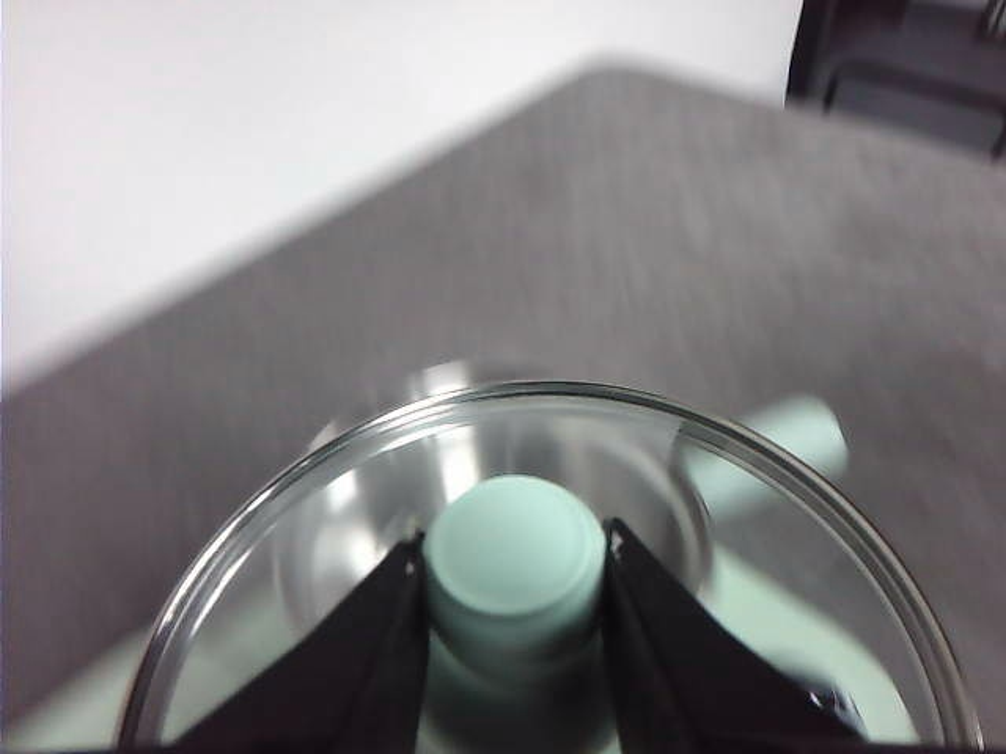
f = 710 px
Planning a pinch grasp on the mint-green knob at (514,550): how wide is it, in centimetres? 2.5 cm
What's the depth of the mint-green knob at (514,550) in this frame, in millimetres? 108 mm
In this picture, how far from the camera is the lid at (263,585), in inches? 6.6 in
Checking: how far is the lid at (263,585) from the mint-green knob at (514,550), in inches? 3.4 in
